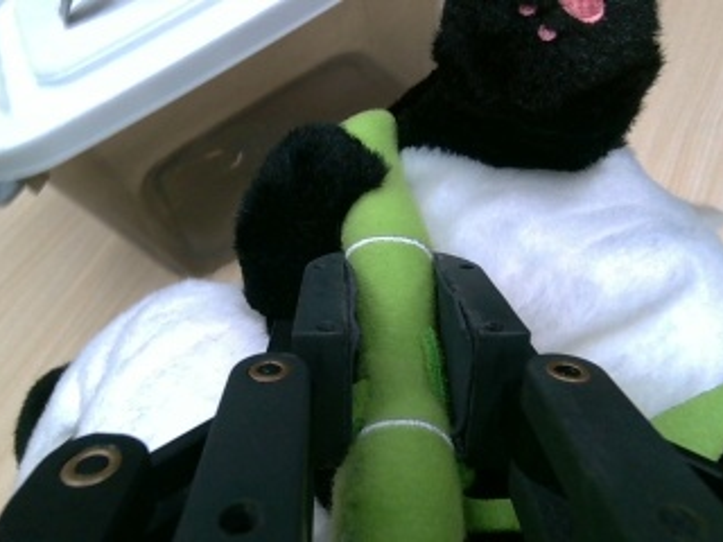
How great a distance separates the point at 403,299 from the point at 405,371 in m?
0.01

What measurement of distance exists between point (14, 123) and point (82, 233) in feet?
0.57

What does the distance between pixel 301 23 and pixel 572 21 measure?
13.2 centimetres

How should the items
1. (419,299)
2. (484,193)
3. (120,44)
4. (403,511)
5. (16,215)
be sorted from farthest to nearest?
(16,215) → (120,44) → (484,193) → (419,299) → (403,511)

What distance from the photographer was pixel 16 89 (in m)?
0.20

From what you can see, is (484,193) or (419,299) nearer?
(419,299)

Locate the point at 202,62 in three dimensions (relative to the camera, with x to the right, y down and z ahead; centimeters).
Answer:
(-6.0, -7.9, 18.3)

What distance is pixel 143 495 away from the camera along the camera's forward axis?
0.06 m

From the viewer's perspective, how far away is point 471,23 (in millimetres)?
95

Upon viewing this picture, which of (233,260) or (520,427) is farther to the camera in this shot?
(233,260)

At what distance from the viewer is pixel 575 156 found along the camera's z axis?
11.2 centimetres

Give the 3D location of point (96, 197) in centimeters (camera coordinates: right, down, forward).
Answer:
(-12.6, -3.5, 22.9)

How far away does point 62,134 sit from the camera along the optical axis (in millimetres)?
175

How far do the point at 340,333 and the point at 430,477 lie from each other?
26mm

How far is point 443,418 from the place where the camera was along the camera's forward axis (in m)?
0.08

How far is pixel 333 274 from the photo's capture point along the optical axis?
3.67 inches

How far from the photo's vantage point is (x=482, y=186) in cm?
12.0

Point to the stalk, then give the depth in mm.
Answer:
(389,339), 90 mm
